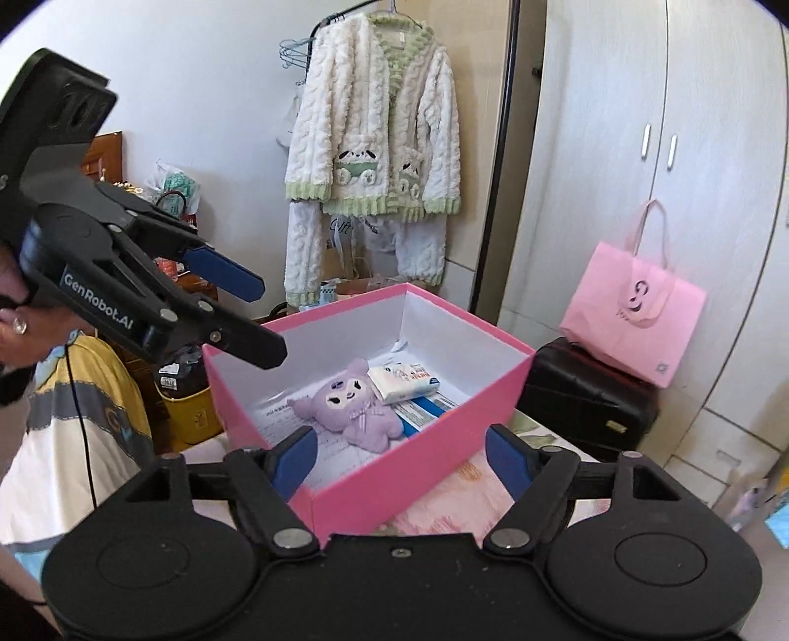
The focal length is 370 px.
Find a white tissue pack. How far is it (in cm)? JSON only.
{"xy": [404, 383], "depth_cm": 41.5}
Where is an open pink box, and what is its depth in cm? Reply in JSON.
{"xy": [419, 474], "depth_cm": 31.0}
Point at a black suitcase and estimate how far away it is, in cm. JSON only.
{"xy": [587, 398], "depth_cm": 79.4}
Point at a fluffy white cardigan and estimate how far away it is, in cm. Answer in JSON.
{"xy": [376, 141], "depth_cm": 91.8}
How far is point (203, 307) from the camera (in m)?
0.135
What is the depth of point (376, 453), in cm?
38.4
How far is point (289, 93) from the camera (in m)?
1.220
